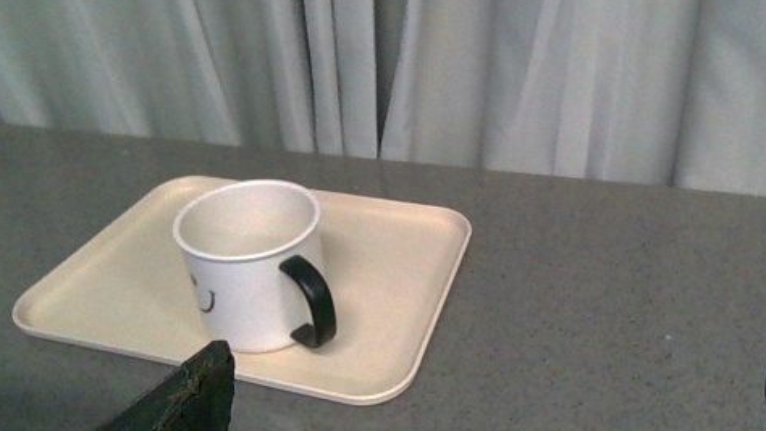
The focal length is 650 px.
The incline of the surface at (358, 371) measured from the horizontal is 1°.
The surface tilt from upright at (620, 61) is 3°.
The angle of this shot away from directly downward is 59°.
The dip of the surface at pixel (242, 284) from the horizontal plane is 85°.
